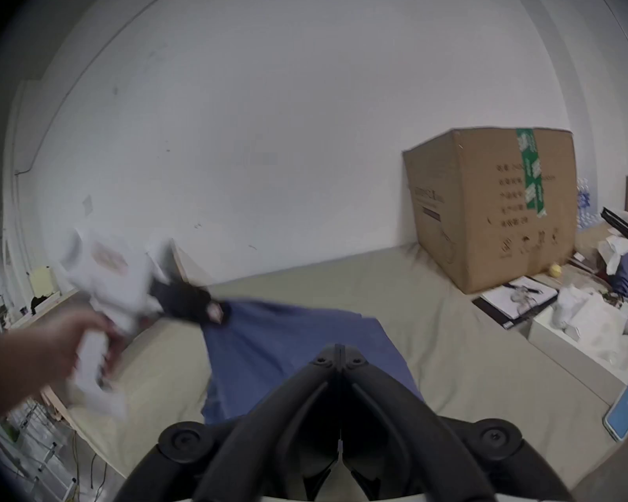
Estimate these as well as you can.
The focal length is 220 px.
In this picture, how far from the camera is the spot at pixel 496,155?
A. 12 in B. 34 in C. 17 in D. 24 in
Answer: C. 17 in
How far is the spot at pixel 180,224 from the spot at pixel 430,131?
A. 19 in B. 35 in C. 62 in D. 113 in
Answer: C. 62 in
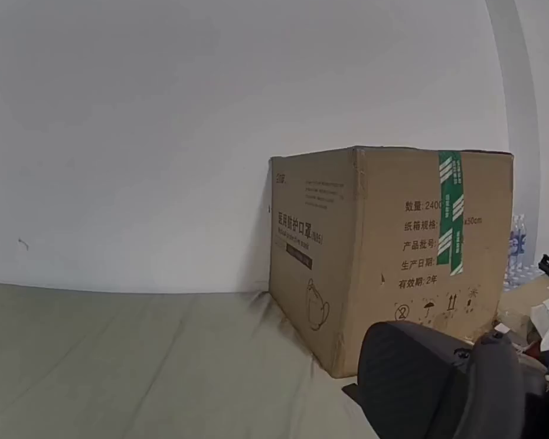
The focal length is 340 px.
In this picture, how far from the camera is the spot at pixel 141,122?
A. 20 in B. 62 in C. 29 in D. 42 in
Answer: D. 42 in
How far is the spot at pixel 409,254 from the spot at pixel 218,238?
A. 43 in B. 28 in C. 18 in D. 66 in
Answer: B. 28 in
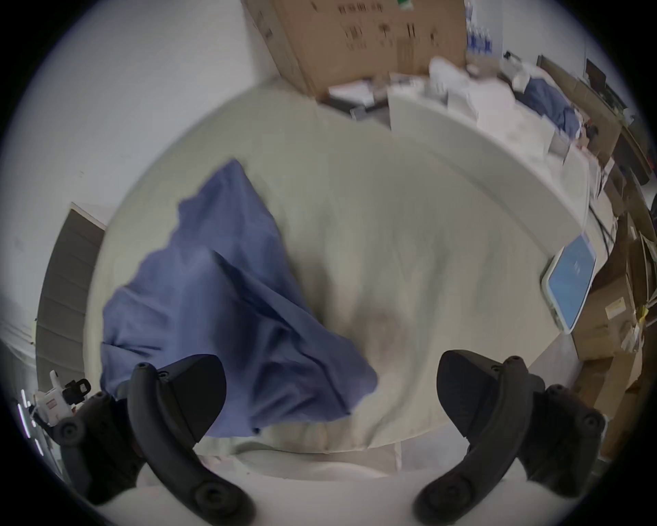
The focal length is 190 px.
In this picture, how far from the camera is the spot at pixel 313,159?
A. 10 in B. 14 in C. 7 in D. 5 in
Answer: A. 10 in
How far is the spot at pixel 211,132 from the spot at pixel 193,177?
A. 10 in B. 20 in
Answer: A. 10 in
